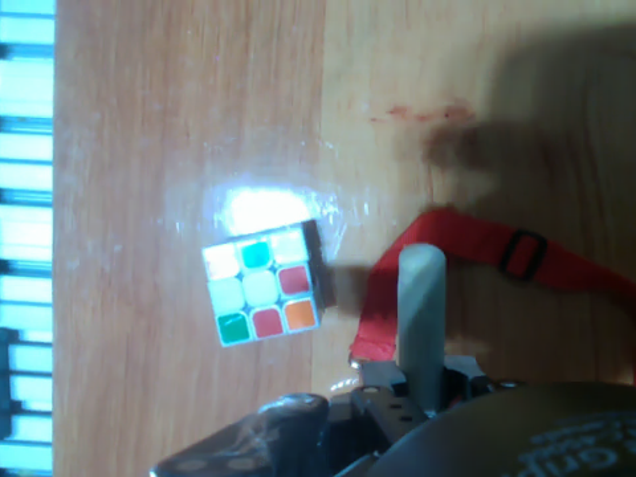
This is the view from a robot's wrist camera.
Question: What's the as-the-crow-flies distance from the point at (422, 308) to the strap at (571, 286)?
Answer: 9.2 in

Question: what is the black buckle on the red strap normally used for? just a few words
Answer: adjusting the strap's length

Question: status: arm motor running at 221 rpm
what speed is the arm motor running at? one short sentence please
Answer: the arm motor is running at 221 rpm.

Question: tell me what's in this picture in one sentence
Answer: a puzzle cube and a red strap with a black buckle lie on a shiny wooden surface, with part of a dark gripper at the bottom edge.

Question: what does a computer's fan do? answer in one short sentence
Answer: it moves air through the computer to keep its parts cool.

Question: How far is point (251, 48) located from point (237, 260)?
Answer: 5.3 in

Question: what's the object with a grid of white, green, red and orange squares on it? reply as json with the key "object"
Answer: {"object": "rubik's cube"}

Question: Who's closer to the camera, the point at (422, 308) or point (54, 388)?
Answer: the point at (422, 308)

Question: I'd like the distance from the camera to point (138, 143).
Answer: 14.6 in

